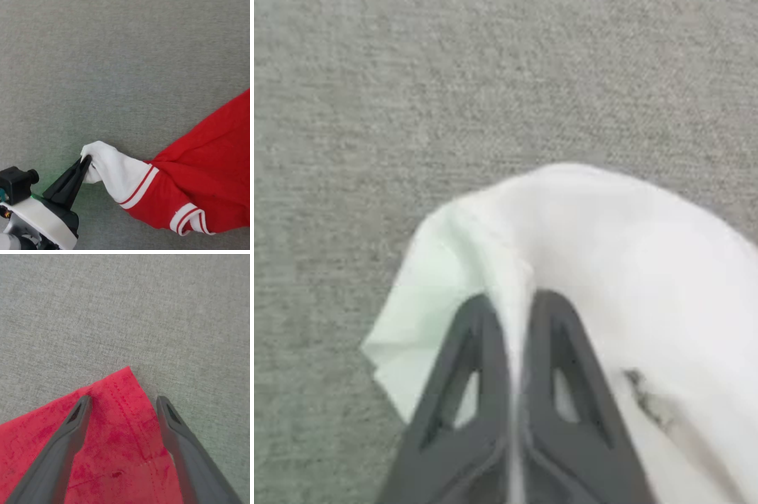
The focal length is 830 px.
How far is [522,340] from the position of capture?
0.292ft

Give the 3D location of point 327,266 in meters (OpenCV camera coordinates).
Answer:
(-0.027, 0.002, 0.128)

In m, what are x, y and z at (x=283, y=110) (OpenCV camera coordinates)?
(-0.036, -0.023, 0.136)

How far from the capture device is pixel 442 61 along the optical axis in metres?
0.154

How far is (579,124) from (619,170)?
0.47 inches

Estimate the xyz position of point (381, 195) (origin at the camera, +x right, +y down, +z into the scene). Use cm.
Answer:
(-2.0, -0.9, 13.7)

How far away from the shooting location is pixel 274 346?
0.120 meters

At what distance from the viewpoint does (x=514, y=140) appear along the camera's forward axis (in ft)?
0.501

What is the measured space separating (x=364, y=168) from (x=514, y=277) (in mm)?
52

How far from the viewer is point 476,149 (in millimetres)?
148

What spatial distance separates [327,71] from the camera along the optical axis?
0.469 feet

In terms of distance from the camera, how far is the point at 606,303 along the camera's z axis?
0.351ft

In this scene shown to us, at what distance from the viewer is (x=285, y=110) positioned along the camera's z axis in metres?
0.136

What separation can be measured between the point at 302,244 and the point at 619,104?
0.073 metres

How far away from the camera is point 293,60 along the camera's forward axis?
141mm
